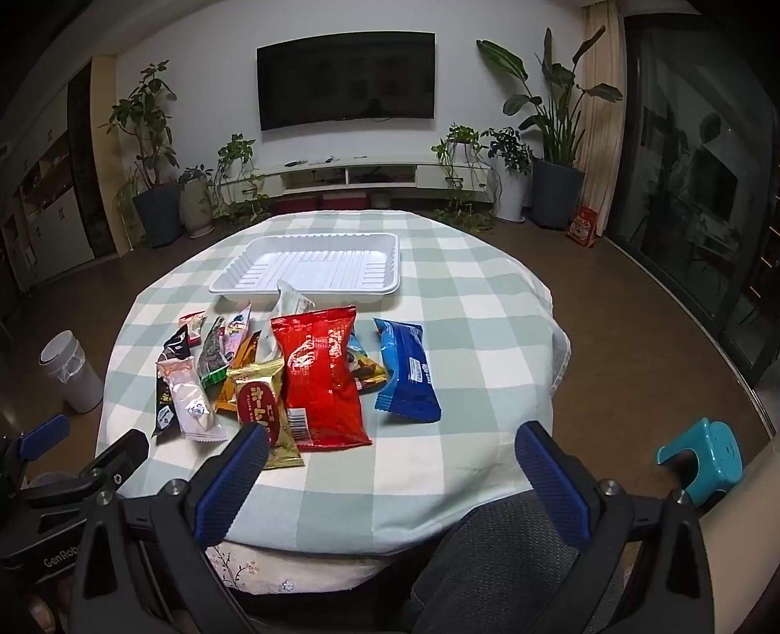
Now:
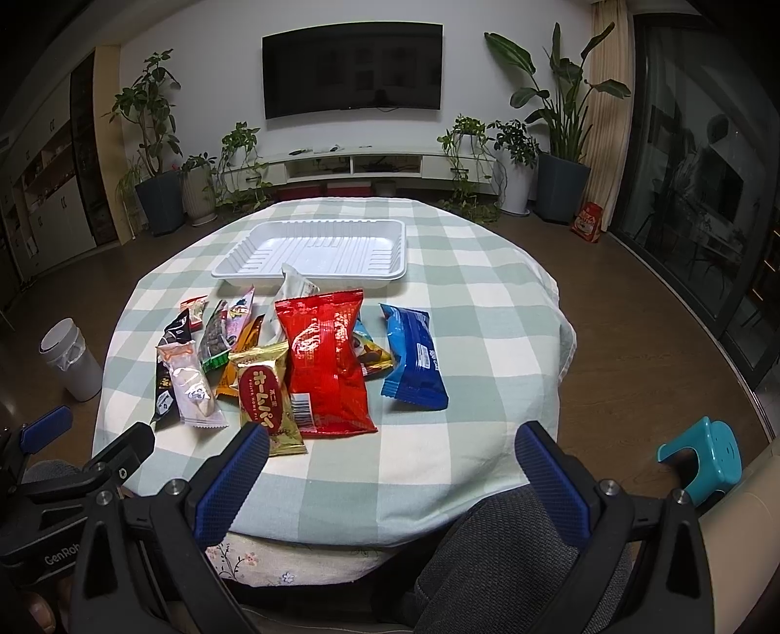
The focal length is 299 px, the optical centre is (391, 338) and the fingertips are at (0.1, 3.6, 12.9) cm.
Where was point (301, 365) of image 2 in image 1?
[296, 381]
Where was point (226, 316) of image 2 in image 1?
[224, 332]
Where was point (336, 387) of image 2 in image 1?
[331, 402]
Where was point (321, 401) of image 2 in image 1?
[316, 415]
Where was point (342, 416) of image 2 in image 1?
[338, 430]
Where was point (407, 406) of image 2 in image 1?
[401, 419]
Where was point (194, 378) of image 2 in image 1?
[193, 393]
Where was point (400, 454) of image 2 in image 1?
[394, 465]
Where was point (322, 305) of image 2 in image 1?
[317, 321]
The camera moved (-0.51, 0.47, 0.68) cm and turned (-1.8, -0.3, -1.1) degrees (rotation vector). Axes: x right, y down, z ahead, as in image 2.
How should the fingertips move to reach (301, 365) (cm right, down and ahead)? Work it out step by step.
In image 1: (296, 381)
Lens distortion: small
Without the rotation = (296, 381) rotated by (1.8, 0.3, 1.1) degrees = (297, 370)
Disparity in y = 370 − 365 = 5 px, too small to triangulate
Estimated depth ≈ 21.4 cm
Right of the camera ≈ -6.7 cm
Down from the camera ≈ 2.0 cm
From the fingertips = (right, down, depth) − fingertips = (-6.7, 2.0, 21.4) − (0.1, 3.6, 12.9) = (-6.8, -1.6, 8.5) cm
Is that point where the fingertips would close? no
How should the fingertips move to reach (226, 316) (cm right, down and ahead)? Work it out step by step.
In image 1: (224, 332)
Lens distortion: too large to triangulate
Estimated depth ≈ 27.4 cm
Right of the camera ≈ -16.9 cm
Down from the camera ≈ -2.3 cm
From the fingertips = (right, down, depth) − fingertips = (-16.9, -2.3, 27.4) − (0.1, 3.6, 12.9) = (-17.0, -5.9, 14.5) cm
Is that point where the fingertips would close? no
